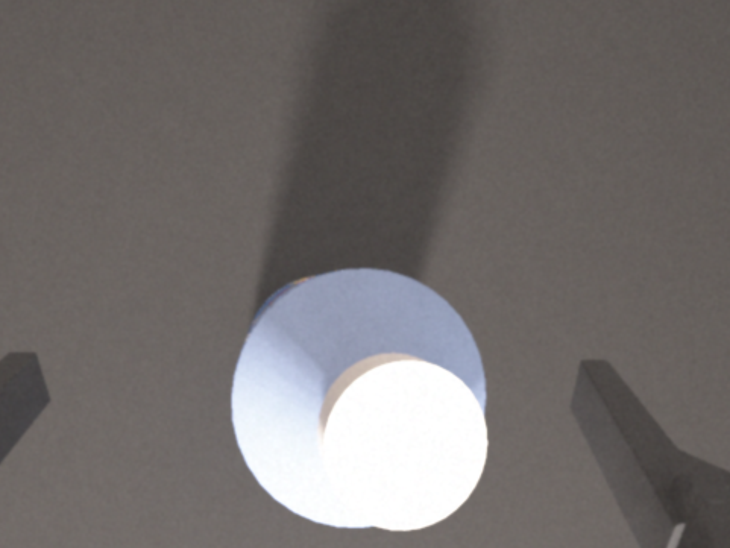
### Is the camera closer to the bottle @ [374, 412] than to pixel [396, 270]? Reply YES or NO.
YES

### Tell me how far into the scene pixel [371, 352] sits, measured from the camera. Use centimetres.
11.7 centimetres

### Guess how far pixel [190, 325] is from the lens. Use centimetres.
23.1 centimetres

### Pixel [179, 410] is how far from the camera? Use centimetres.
23.0 centimetres

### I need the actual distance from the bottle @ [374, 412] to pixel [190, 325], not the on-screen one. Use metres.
0.153 metres

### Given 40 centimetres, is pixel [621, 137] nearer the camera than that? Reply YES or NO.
YES

